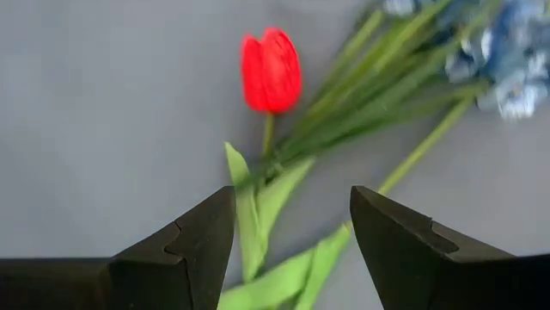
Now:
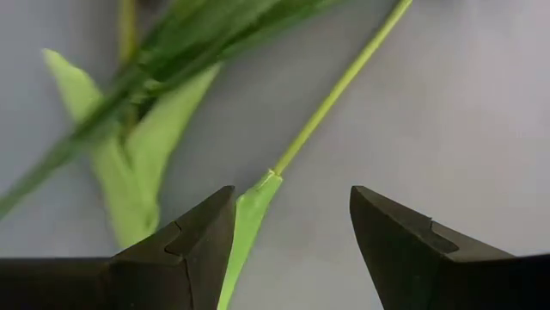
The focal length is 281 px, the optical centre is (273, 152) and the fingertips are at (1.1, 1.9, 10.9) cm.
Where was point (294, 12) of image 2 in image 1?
[377, 124]
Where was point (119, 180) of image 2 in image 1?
[251, 220]
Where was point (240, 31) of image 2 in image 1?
[334, 138]
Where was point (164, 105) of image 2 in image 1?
[281, 177]
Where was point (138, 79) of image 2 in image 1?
[271, 163]
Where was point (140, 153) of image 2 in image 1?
[264, 205]
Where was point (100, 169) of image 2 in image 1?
[242, 212]
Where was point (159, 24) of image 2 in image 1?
[286, 135]
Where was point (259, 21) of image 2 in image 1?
[350, 131]
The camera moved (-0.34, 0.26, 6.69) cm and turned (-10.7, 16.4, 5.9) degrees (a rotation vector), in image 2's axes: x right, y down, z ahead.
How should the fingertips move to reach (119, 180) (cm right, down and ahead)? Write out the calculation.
Same point in image 1: (251, 220)
Lens distortion: small
With the camera's turn undone = (251, 220) rotated by (10.7, -16.4, -5.9) degrees = (173, 175)
Shift in x = 173 - 119 = 54 px
Pixels from centre = 173 - 273 = -100 px
Depth = (focal length * move right - pixels from centre * move ahead) / shift = (281 * (-0.34) - (-100) * 6.69) / 54 = (-95.54 - (-669)) / 54 = 573.46 / 54 = 10.6 cm
Right of the camera = (x - centre x) * depth / focal length = (119 - 273) * 10.6 / 281 = -5.8 cm
Down from the camera = (y - centre y) * depth / focal length = (180 - 152) * 10.6 / 281 = 1.1 cm
From the fingertips = (right, down, depth) - fingertips = (-5.8, 1.1, 10.6) - (1.1, 1.9, 10.9) = (-6.9, -0.8, -0.3) cm
If I closed now, would that point be between the fingertips? no
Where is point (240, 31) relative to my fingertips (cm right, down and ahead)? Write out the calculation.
Same point in image 1: (334, 138)
Lens distortion: small
With the camera's turn undone = (334, 138) rotated by (10.7, -16.4, -5.9) degrees = (249, 83)
Shift in y = 83 - 31 = 52 px
Pixels from centre = 83 - 152 = -69 px
Depth = (focal length * move down - pixels from centre * move ahead) / shift = (281 * 0.26 - (-69) * 6.69) / 52 = (73.06 - (-461.61)) / 52 = 534.67 / 52 = 10.3 cm
Right of the camera = (x - centre x) * depth / focal length = (240 - 273) * 10.3 / 281 = -1.2 cm
Down from the camera = (y - centre y) * depth / focal length = (31 - 152) * 10.3 / 281 = -4.4 cm
From the fingertips = (right, down, depth) - fingertips = (-1.2, -4.4, 10.3) - (1.1, 1.9, 10.9) = (-2.3, -6.3, -0.6) cm
If I closed now, would that point be between the fingertips? no
